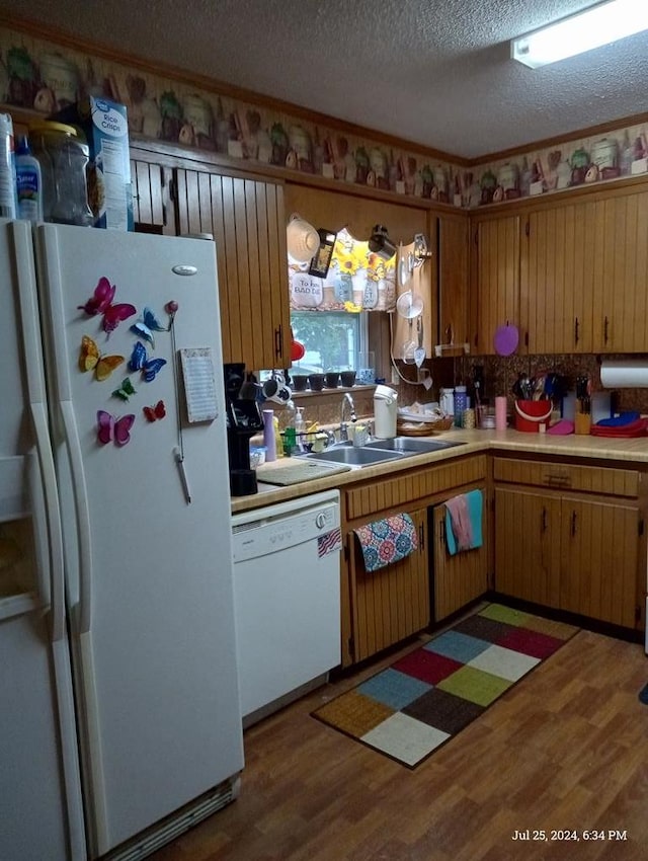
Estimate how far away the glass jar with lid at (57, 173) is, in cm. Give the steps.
Endpoints: (55, 121), (72, 225)
Physical span ≈ 27.3 cm
Apparent span = √((72 - 55)² + (225 - 121)²) = 105 px
Focal length ≈ 630 px
Depth = focal length · physical span / apparent span = 630 · 27.3 / 105 = 163.8 cm
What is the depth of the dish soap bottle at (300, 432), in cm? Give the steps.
Endpoints: (298, 407), (301, 453)
Physical span ≈ 22.6 cm
Apparent span = √((301 - 298)² + (453 - 407)²) = 46 px
Depth = focal length · physical span / apparent span = 630 · 22.6 / 46 = 309.5 cm
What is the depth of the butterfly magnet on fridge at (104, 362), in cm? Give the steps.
Endpoints: (82, 337), (124, 362)
Physical span ≈ 12.2 cm
Apparent span = √((124 - 82)² + (362 - 337)²) = 49 px
Depth = focal length · physical span / apparent span = 630 · 12.2 / 49 = 156.9 cm
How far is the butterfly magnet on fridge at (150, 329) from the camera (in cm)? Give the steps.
Endpoints: (142, 311), (168, 333)
Physical span ≈ 9.0 cm
Apparent span = √((168 - 142)² + (333 - 311)²) = 34 px
Depth = focal length · physical span / apparent span = 630 · 9.0 / 34 = 166.8 cm
